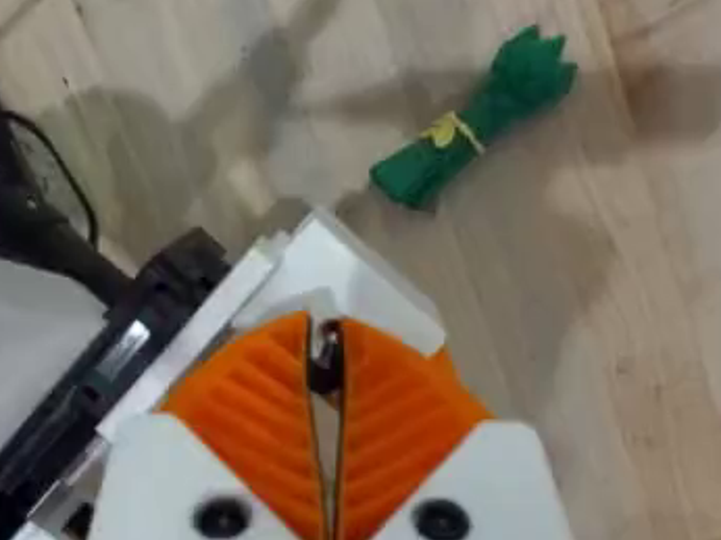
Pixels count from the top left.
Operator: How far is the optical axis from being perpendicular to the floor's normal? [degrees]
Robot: 77°
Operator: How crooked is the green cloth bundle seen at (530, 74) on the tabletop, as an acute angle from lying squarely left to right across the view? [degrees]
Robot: 43°
